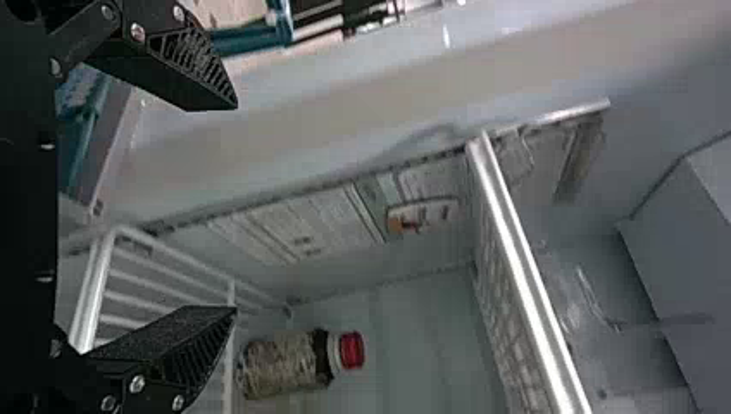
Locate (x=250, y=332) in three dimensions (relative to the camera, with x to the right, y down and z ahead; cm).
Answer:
(-14.5, 15.2, 44.8)

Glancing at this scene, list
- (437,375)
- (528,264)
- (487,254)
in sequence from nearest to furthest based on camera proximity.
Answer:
(528,264), (487,254), (437,375)

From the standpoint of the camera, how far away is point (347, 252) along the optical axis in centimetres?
43.3

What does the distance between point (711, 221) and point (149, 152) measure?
45.9cm

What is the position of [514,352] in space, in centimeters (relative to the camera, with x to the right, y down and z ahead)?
(12.4, 12.8, 32.3)

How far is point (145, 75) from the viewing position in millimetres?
129

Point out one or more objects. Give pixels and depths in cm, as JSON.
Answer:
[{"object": "shelf rail", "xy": [530, 276], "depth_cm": 19.2}, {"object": "red-capped bottle", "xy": [290, 364], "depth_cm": 36.9}]

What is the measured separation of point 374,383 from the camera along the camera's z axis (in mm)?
512

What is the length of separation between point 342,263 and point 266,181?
19.5 centimetres

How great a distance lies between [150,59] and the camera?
0.120 m

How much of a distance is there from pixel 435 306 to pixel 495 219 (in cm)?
35.2

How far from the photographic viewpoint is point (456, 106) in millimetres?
248

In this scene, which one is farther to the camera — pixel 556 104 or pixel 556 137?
pixel 556 137

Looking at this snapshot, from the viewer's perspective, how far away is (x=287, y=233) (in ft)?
1.221

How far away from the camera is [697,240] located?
351mm

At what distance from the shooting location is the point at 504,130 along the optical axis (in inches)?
10.60

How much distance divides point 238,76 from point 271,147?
5.0 cm

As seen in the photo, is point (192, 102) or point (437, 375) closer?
point (192, 102)
